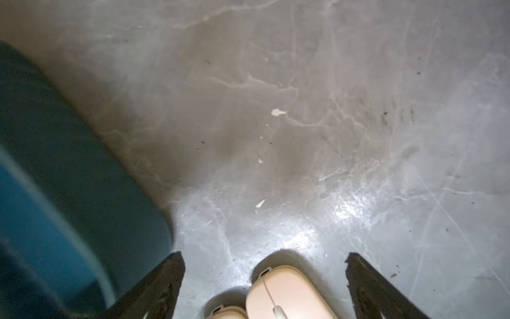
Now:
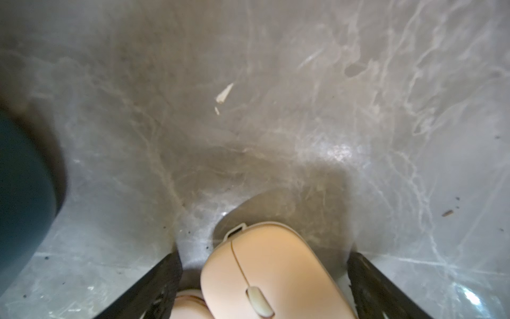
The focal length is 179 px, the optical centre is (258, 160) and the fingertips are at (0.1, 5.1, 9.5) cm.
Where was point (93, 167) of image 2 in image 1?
[189, 236]
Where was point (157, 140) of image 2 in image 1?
[225, 224]
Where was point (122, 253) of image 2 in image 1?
[193, 288]
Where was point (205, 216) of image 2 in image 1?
[245, 268]
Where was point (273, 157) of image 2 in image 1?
[284, 235]
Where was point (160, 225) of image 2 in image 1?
[219, 271]
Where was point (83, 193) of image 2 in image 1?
[181, 249]
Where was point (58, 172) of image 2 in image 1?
[171, 238]
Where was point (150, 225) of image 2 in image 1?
[213, 271]
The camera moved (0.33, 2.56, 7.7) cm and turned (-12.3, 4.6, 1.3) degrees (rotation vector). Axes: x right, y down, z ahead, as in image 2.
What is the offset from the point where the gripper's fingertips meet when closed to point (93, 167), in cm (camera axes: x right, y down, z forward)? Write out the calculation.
Same point in image 1: (189, 236)
Lens distortion: small
Without the rotation = (189, 236) rotated by (12.3, -4.6, -1.3) degrees = (178, 197)
Disparity in x = 178 - 93 = 85 px
Pixels from centre = 178 - 258 = -80 px
Depth = (focal length * move right - pixels from centre * move ahead) / disparity = (179 * 0.33 - (-80) * 7.7) / 85 = (59.07 - (-616)) / 85 = 675.07 / 85 = 7.9 cm
Right of the camera = (x - centre x) * depth / focal length = (93 - 258) * 7.9 / 179 = -7.3 cm
Down from the camera = (y - centre y) * depth / focal length = (167 - 160) * 7.9 / 179 = 0.3 cm
Offset = (right, down, depth) - fingertips = (-7.3, 0.3, 7.9) - (0.1, 5.1, 9.5) = (-7.4, -4.8, -1.6) cm
Would the fingertips close on that exact spot? no
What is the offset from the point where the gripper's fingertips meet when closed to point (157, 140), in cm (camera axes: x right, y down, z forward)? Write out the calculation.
Same point in image 1: (225, 224)
Lens distortion: small
Without the rotation = (225, 224) rotated by (12.3, -4.6, -1.3) degrees = (213, 185)
Disparity in x = 213 - 157 = 56 px
Pixels from centre = 213 - 258 = -45 px
Depth = (focal length * move right - pixels from centre * move ahead) / disparity = (179 * 0.33 - (-45) * 7.7) / 56 = (59.07 - (-346.5)) / 56 = 405.57 / 56 = 7.2 cm
Right of the camera = (x - centre x) * depth / focal length = (157 - 258) * 7.2 / 179 = -4.1 cm
Down from the camera = (y - centre y) * depth / focal length = (140 - 160) * 7.2 / 179 = -0.8 cm
Offset = (right, down, depth) - fingertips = (-4.1, -0.8, 7.2) - (0.1, 5.1, 9.5) = (-4.2, -5.9, -2.3) cm
Would the fingertips close on that exact spot? no
